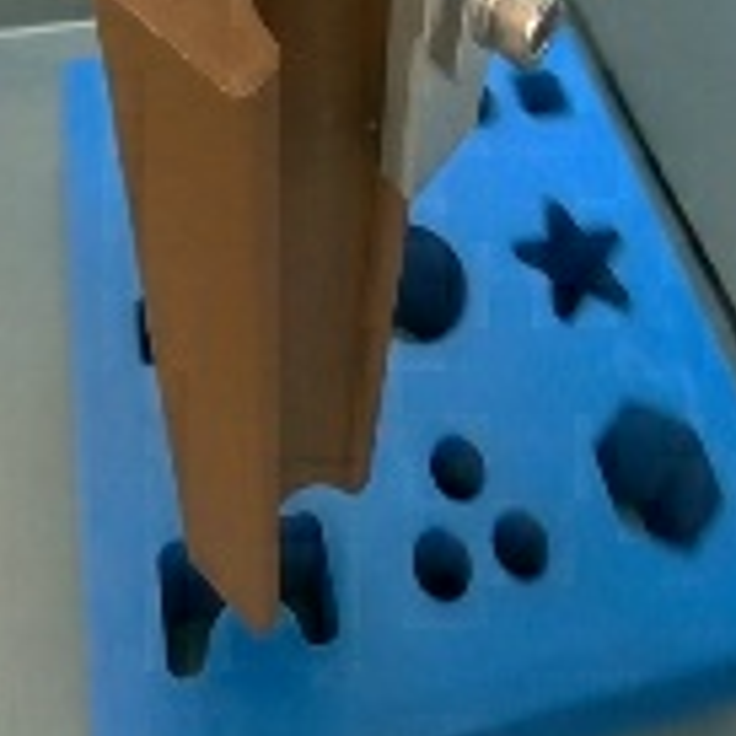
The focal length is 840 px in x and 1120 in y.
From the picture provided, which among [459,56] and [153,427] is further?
[153,427]

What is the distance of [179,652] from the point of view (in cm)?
28.0

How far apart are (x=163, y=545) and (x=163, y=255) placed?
0.137 metres

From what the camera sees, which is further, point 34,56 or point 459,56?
point 34,56

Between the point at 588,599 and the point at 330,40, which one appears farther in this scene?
the point at 588,599

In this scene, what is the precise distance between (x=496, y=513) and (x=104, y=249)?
0.504 feet

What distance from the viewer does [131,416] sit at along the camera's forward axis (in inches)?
10.71

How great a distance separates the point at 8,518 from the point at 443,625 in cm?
16.1

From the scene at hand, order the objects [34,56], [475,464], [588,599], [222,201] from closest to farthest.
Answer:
[222,201], [588,599], [475,464], [34,56]

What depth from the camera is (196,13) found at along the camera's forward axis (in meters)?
0.105

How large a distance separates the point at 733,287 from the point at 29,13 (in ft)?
1.179

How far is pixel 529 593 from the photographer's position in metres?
0.267

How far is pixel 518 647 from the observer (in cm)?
26.0

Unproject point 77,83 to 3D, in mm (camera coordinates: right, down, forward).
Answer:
(-121, -89, 333)

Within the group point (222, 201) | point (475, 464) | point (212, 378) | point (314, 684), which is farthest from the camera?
point (475, 464)

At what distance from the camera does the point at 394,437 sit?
28.3 cm

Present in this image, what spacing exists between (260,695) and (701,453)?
0.533 feet

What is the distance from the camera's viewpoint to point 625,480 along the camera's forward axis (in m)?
0.326

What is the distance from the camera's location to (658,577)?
10.86 inches

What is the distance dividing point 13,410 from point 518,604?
0.645 ft

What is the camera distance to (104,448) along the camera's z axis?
266 mm

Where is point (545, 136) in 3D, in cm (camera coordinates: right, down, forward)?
(7.5, -7.4, 35.6)

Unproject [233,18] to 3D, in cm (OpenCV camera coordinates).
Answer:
(-1.7, -3.4, 10.5)
